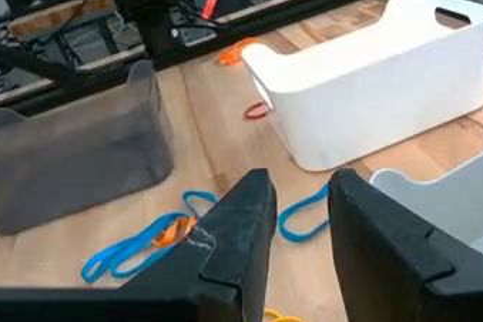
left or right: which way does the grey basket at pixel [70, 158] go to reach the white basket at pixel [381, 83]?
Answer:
right
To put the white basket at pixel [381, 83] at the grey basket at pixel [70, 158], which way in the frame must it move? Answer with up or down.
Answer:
down
